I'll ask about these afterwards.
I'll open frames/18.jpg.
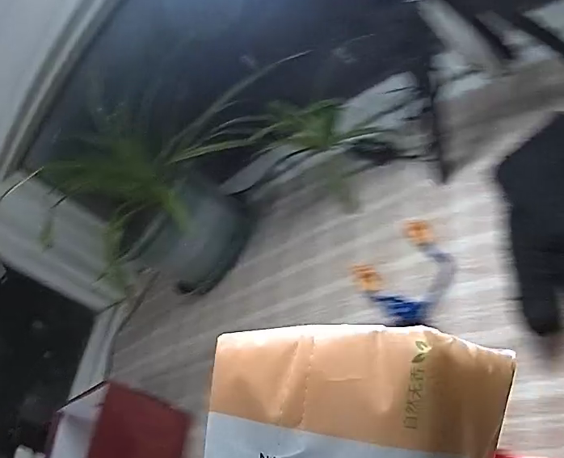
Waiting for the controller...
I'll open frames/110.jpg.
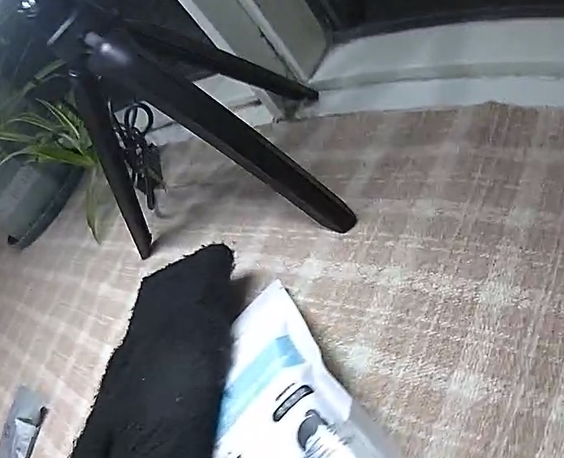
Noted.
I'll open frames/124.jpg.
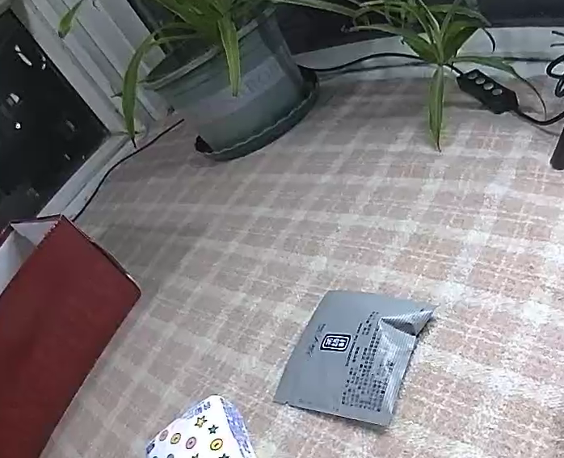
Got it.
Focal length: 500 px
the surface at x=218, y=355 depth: 0.308 m
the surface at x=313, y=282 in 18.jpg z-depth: 0.456 m
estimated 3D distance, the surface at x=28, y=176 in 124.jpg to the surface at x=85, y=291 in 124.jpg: 0.451 m
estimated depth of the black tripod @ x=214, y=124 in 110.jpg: 0.237 m
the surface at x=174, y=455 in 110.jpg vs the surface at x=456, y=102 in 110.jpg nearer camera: the surface at x=174, y=455 in 110.jpg
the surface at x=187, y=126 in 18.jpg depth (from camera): 0.611 m
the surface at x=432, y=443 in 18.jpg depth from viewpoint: 0.092 m
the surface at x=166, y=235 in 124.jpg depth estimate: 0.474 m
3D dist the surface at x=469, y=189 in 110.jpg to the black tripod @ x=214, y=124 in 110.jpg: 0.122 m
